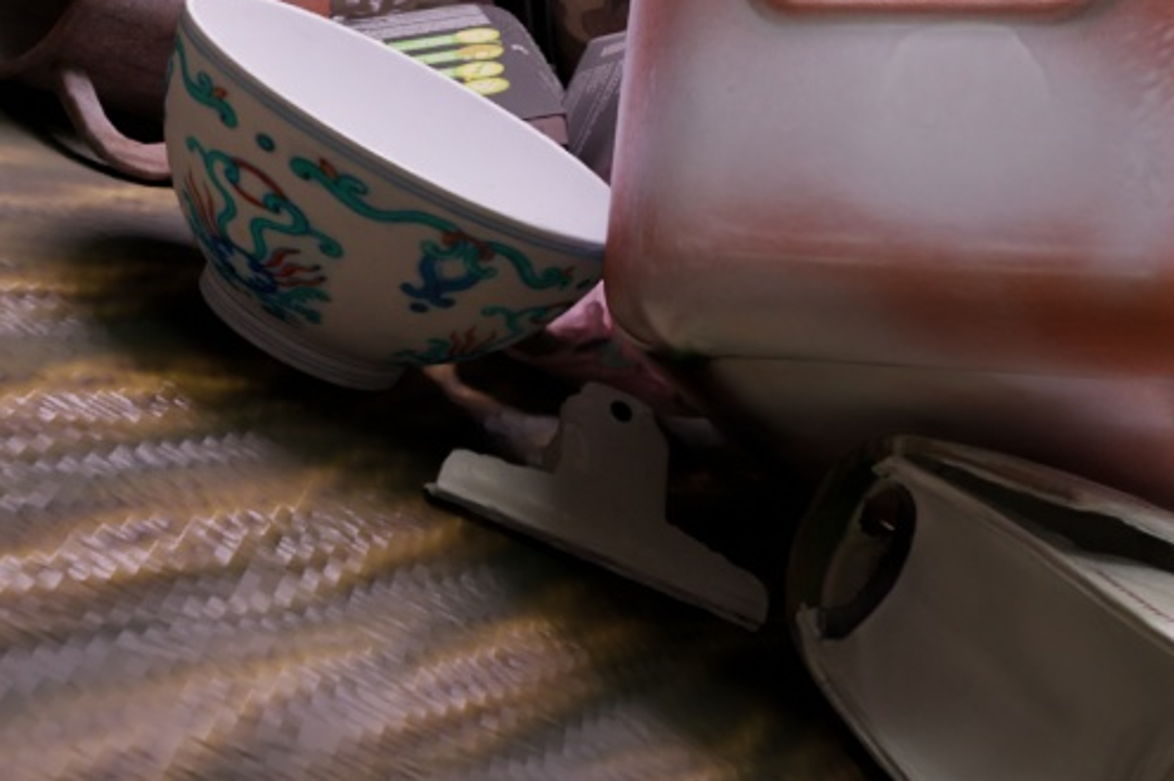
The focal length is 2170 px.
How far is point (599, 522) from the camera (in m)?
0.57
